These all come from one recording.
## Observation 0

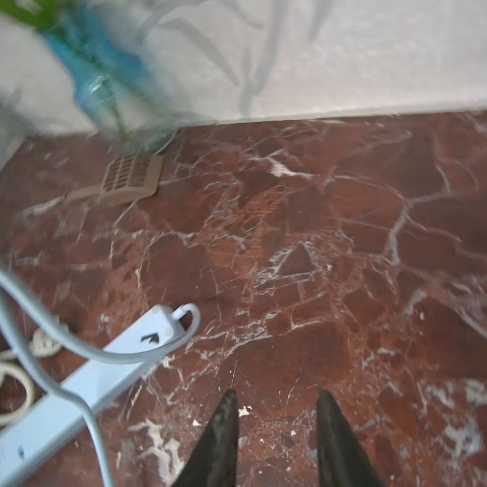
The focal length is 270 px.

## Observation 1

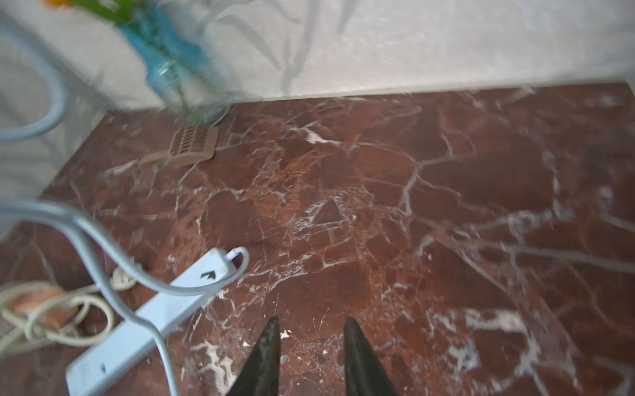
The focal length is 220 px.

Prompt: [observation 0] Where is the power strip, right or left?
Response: left

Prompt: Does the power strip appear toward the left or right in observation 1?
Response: left

